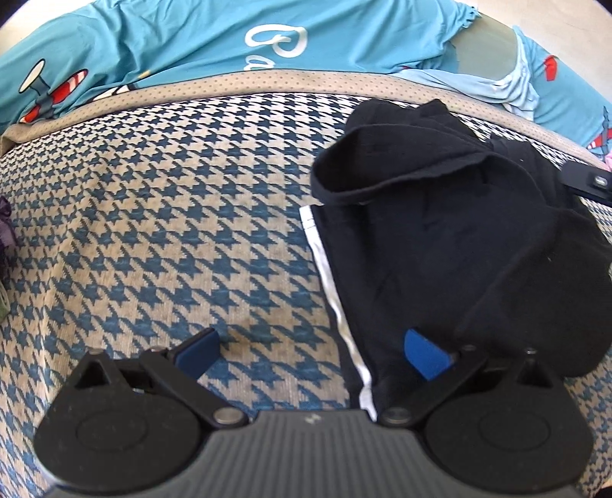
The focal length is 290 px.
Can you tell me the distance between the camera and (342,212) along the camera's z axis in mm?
176

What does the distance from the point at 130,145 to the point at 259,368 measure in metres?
0.241

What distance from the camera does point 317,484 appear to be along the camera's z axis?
1.58 inches

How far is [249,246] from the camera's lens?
0.183m

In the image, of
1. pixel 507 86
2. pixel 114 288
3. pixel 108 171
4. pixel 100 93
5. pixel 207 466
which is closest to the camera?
pixel 207 466

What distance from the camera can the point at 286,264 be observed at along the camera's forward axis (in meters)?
0.180

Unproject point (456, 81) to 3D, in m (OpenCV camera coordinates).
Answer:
(0.198, -0.253, 0.298)

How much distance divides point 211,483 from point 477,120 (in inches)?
17.49

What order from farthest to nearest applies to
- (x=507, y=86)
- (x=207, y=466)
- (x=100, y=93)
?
(x=507, y=86) > (x=100, y=93) > (x=207, y=466)

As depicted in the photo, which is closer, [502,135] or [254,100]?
[254,100]

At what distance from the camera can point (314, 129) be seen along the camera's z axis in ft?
0.811

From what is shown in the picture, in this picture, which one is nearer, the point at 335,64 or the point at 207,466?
the point at 207,466

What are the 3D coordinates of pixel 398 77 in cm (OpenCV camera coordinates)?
(11.0, -24.1, 29.8)

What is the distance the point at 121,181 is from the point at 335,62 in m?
0.277

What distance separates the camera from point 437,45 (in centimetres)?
26.3

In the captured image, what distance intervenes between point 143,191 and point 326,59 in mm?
262

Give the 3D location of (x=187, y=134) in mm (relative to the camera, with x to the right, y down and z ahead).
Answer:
(-119, -124, 233)

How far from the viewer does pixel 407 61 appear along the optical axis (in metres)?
0.287

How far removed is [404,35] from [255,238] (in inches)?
12.88

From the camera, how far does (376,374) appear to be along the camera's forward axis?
0.455 ft

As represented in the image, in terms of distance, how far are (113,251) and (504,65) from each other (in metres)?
0.542

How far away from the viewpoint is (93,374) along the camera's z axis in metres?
0.069

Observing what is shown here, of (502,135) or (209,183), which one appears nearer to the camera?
(209,183)
